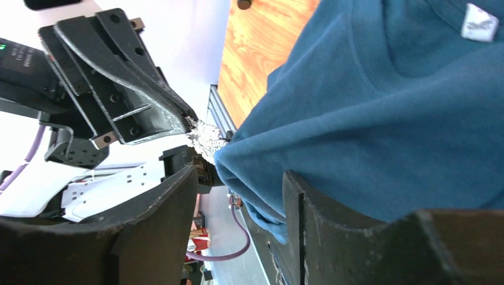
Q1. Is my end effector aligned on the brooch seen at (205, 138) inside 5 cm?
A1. yep

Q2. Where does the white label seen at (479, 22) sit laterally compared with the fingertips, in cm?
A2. The lateral move that lines the hand up with the white label seen at (479, 22) is 14.3 cm right.

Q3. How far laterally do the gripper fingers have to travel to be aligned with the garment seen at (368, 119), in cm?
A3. To line the gripper up with the garment seen at (368, 119), it needs to move 7.0 cm right.

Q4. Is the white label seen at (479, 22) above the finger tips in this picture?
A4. Yep.

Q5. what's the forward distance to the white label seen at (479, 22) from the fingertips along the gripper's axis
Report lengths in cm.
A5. Depth-wise, along the approach, the white label seen at (479, 22) lies in front of the fingers by 7.0 cm.

